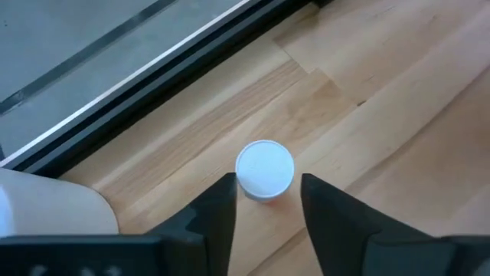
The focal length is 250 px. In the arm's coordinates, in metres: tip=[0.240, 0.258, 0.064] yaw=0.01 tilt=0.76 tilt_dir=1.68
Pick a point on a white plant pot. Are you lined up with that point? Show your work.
White plant pot: pixel (46, 211)
Spot straight below the gripper: (270, 183)
Error right in the picture ≈ -0.107 m
Error up in the picture ≈ -0.010 m
Picture right, in the arm's axes = (cos(yaw), sin(yaw)) = (cos(0.01), sin(0.01)) = (1.000, 0.010)
Picture up, in the arm's axes = (-sin(yaw), cos(yaw)) = (-0.010, 1.000)
Move = error right * picture right + error up * picture up = -0.107 * (1.000, 0.010) + (-0.010) * (-0.010, 1.000) = (-0.107, -0.011) m
Target = tip + move = (0.240, 0.258) + (-0.107, -0.011) = (0.133, 0.247) m
Length of the move = sqrt((-0.107)^2 + (-0.011)^2) = 0.108 m
Lined up (within 0.02 m)? 0.108 >= 0.02, so no
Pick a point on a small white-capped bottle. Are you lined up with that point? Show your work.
Small white-capped bottle: pixel (265, 169)
Spot straight below the gripper: (270, 183)
Error right in the picture ≈ -0.001 m
Error up in the picture ≈ 0.001 m
Picture right, in the arm's axes = (cos(yaw), sin(yaw)) = (cos(0.01), sin(0.01)) = (1.000, 0.010)
Picture up, in the arm's axes = (-sin(yaw), cos(yaw)) = (-0.010, 1.000)
Move = error right * picture right + error up * picture up = -0.001 * (1.000, 0.010) + 0.001 * (-0.010, 1.000) = (-0.001, 0.001) m
Target = tip + move = (0.240, 0.258) + (-0.001, 0.001) = (0.239, 0.259) m
Length of the move = sqrt((-0.001)^2 + 0.001^2) = 0.001 m
Lined up (within 0.02 m)? 0.001 < 0.02, so yes
